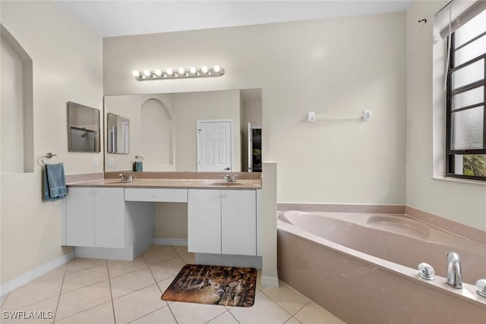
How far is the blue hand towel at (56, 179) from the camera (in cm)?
193.1
